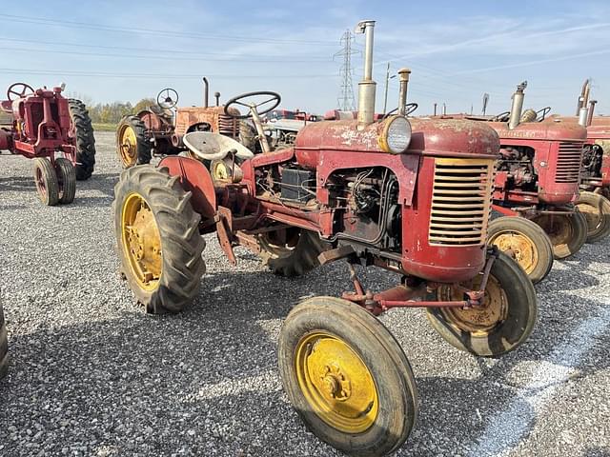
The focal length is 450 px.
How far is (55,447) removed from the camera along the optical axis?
211 centimetres

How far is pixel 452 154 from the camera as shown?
2131 mm

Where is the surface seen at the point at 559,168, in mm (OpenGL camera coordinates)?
(2840, 666, -5082)

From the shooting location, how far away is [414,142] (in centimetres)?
222

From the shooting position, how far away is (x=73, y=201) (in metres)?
7.62

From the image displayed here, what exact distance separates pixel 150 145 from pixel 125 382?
785cm

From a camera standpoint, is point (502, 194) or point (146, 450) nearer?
point (146, 450)

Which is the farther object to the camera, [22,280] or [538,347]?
[22,280]

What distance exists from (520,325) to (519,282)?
0.27 metres

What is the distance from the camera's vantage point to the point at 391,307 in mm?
2459

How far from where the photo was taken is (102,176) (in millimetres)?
10312

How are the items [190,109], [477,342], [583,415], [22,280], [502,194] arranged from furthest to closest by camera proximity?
[190,109], [502,194], [22,280], [477,342], [583,415]

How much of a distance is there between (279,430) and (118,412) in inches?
33.3

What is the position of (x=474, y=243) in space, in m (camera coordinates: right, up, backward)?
(0.85, -0.07, -2.29)

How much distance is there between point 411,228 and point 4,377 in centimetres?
241

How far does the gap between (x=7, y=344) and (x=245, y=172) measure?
1.92 metres

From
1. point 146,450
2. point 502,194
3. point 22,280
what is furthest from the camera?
point 502,194

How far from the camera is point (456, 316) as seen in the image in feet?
10.4

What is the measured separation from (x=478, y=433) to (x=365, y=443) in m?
0.71

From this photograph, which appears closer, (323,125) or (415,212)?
(415,212)

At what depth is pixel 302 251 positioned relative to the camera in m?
4.16

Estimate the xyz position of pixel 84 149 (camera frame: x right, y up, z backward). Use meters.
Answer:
(-4.38, 1.56, -9.02)

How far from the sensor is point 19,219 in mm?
6320
